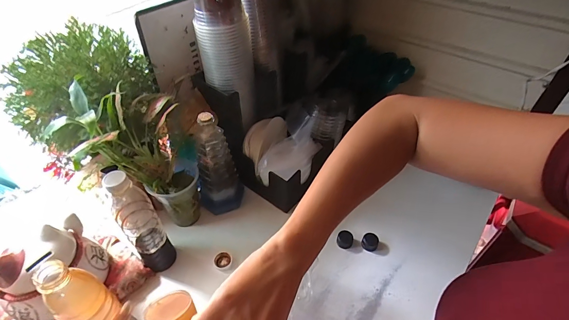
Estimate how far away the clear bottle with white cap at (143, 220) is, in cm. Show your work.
Endpoints: (113, 169), (163, 271)
Physical size ≈ 18.0 cm
Apparent size = √((163 - 113)² + (271 - 169)²) = 114 px
Focal length ≈ 310 px
Distance from the camera = focal length · physical size / apparent size = 310 · 18.0 / 114 = 48.9 cm
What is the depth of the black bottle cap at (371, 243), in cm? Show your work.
Endpoints: (370, 232), (370, 252)
Physical size ≈ 3.7 cm
Apparent size = 252 - 232 = 20 px
Distance from the camera = focal length · physical size / apparent size = 310 · 3.7 / 20 = 57.4 cm
